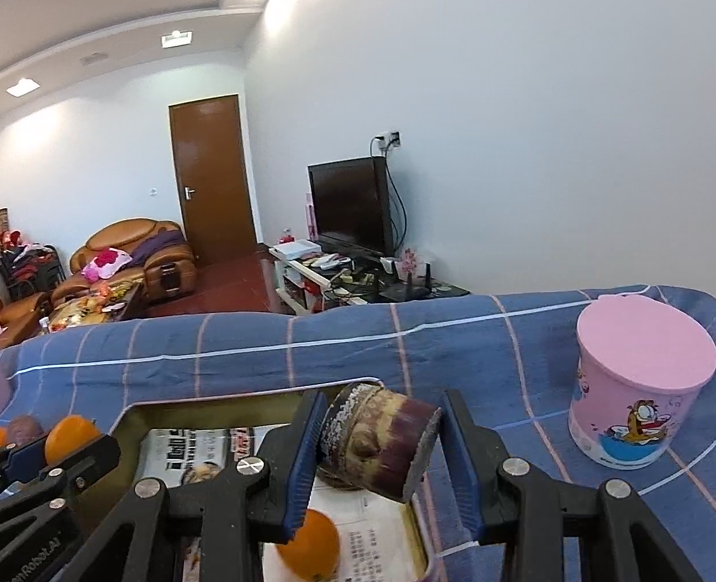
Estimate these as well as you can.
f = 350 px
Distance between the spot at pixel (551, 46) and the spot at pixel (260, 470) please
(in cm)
116 centimeters
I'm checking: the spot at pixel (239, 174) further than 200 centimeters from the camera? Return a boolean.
true
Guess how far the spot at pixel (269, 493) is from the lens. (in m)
0.07 meters
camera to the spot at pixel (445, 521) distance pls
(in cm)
17 centimeters
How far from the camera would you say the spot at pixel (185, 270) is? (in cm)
305 centimeters
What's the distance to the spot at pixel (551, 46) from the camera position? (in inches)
29 inches
